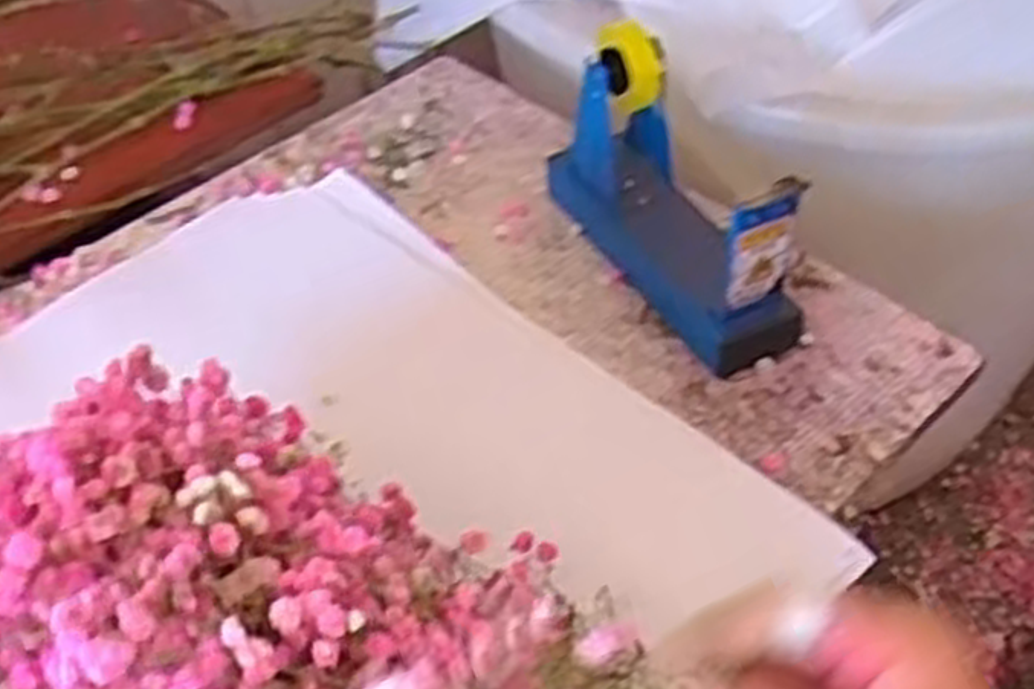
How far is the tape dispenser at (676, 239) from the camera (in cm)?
72.2
